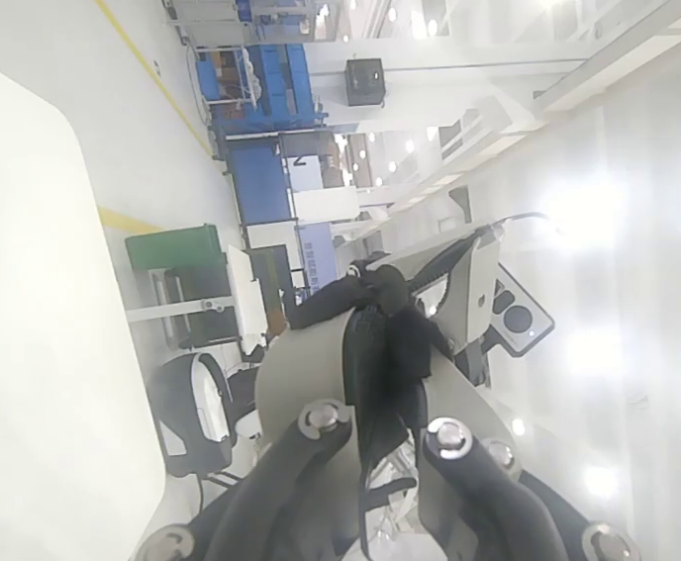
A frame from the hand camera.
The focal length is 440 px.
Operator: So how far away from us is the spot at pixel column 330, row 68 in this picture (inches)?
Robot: 212.8 in
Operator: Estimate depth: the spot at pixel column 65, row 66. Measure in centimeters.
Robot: 234.9 cm
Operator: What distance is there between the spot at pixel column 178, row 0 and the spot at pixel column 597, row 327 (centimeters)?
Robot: 517.9 cm
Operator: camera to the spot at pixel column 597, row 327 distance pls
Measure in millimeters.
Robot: 3990 mm
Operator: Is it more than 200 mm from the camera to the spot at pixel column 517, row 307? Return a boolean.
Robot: true
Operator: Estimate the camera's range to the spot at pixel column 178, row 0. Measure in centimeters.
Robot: 486.3 cm
